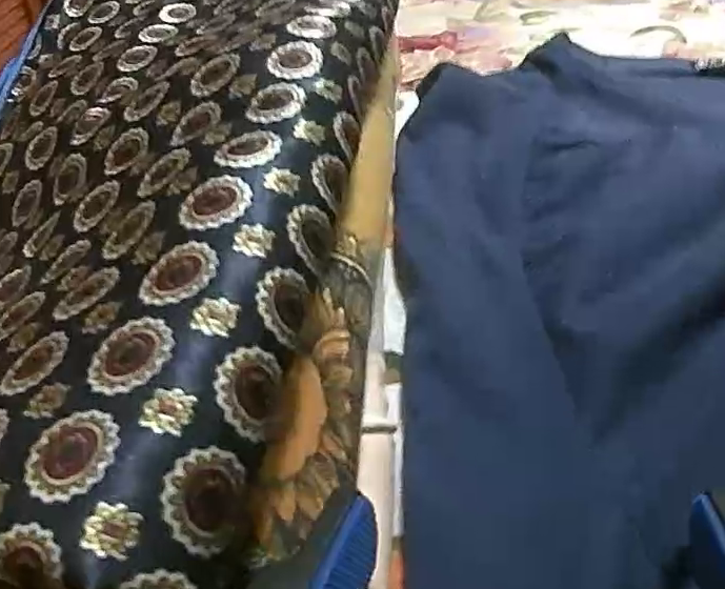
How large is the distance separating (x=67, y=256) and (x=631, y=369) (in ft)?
0.465

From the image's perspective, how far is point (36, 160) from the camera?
19.0 cm

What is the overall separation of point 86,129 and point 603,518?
0.589ft

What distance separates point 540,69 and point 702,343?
188mm

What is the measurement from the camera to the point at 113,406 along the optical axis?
0.298 feet

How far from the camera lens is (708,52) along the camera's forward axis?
932mm

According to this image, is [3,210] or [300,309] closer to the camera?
[300,309]

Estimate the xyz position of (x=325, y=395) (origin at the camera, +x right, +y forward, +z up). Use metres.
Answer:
(-0.008, 0.130, -0.020)

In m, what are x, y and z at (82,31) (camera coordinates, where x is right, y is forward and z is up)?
(-0.130, 0.251, 0.114)

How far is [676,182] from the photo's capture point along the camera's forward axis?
0.699 feet

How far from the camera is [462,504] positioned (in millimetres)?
135

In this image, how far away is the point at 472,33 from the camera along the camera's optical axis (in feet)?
3.558

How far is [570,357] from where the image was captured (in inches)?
6.25

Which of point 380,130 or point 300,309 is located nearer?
point 300,309

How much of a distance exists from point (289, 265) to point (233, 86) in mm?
69

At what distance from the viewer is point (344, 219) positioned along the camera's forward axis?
0.536 feet

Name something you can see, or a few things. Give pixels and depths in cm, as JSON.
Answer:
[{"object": "navy shirt", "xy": [648, 290], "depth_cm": 17.6}]

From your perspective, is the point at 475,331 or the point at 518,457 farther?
the point at 475,331
